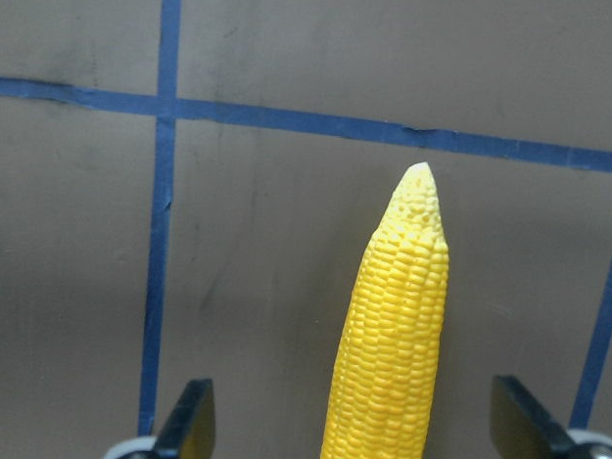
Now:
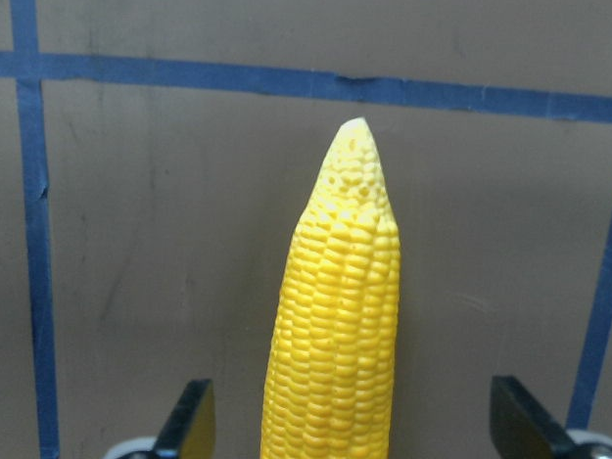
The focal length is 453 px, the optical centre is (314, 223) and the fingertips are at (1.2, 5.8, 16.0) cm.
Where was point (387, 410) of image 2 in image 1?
[431, 389]
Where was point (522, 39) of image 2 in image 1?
[550, 106]
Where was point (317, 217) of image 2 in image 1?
[389, 236]
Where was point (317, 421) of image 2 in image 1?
[381, 391]
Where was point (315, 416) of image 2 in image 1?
[379, 387]
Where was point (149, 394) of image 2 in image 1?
[233, 372]
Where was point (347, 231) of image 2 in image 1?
[411, 248]
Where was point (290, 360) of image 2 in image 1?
[361, 344]
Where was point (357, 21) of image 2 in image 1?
[423, 86]
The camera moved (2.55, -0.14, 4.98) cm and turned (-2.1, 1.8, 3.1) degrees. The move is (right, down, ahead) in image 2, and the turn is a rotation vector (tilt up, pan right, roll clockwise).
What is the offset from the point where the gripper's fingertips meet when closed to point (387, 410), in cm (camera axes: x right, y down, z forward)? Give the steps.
Same point in image 1: (431, 389)
Lens distortion: small
With the camera's turn undone = (431, 389) rotated by (2.1, -1.8, -3.1) degrees = (423, 363)
Shift in y = 363 - 410 = -47 px
Pixels from centre = 363 - 223 = 140 px
Depth = (focal length × move down - pixels from centre × move ahead) / shift = (453 × (-0.14) - 140 × 4.98) / (-47) = (-63.42 - 697.2) / (-47) = -760.62 / (-47) = 16.2 cm
Right of the camera = (x - centre x) × depth / focal length = (387 - 314) × 16.2 / 453 = 2.6 cm
Down from the camera = (y - centre y) × depth / focal length = (410 - 223) × 16.2 / 453 = 6.7 cm
From the fingertips = (right, down, depth) - fingertips = (2.6, 6.7, 16.2) - (1.2, 5.8, 16.0) = (1.4, 0.9, 0.2) cm
Between the fingers? yes
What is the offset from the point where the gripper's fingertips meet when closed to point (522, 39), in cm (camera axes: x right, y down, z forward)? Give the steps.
Same point in image 1: (550, 106)
Lens distortion: small
With the camera's turn undone = (550, 106) rotated by (2.1, -1.8, -3.1) degrees = (528, 78)
Shift in y = 78 - 39 = 39 px
Pixels from centre = 78 - 223 = -145 px
Depth = (focal length × move down - pixels from centre × move ahead) / shift = (453 × (-0.14) - (-145) × 4.98) / 39 = (-63.42 - (-722.1)) / 39 = 658.68 / 39 = 16.9 cm
Right of the camera = (x - centre x) × depth / focal length = (522 - 314) × 16.9 / 453 = 7.8 cm
Down from the camera = (y - centre y) × depth / focal length = (39 - 223) × 16.9 / 453 = -6.9 cm
From the fingertips = (right, down, depth) - fingertips = (7.8, -6.9, 16.9) - (1.2, 5.8, 16.0) = (6.6, -12.7, 0.9) cm
Between the fingers? no
